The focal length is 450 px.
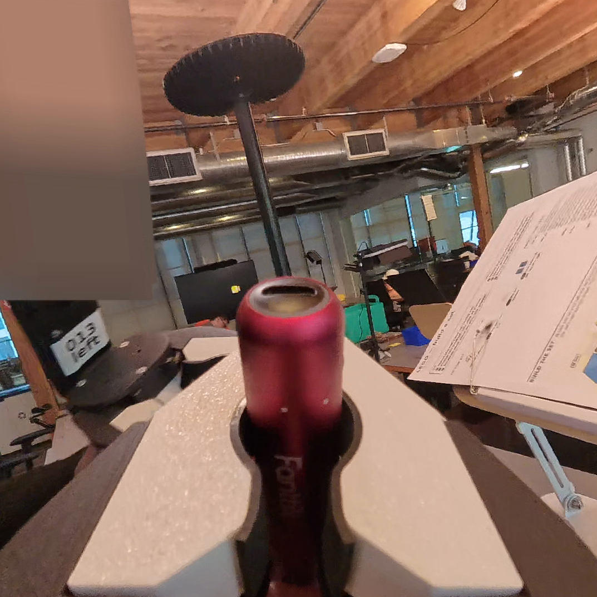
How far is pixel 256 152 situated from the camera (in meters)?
1.412

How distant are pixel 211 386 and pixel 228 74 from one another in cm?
136.4

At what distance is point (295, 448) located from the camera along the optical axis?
0.292 feet

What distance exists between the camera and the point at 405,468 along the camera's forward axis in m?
0.078

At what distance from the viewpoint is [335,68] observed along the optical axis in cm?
511.4

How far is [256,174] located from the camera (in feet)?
4.635

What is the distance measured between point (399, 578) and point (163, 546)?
3.6 cm

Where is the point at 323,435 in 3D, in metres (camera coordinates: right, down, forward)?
(0.005, 0.030, 0.091)

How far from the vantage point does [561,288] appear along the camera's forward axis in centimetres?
44.4

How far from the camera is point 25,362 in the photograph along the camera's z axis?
454.2cm

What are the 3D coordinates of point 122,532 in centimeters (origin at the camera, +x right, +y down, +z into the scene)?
(-2.8, 3.7, 6.4)

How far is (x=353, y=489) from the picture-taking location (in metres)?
0.073

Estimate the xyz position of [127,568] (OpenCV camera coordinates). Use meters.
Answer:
(-0.025, 0.039, 0.059)

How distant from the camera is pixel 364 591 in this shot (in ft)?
0.213
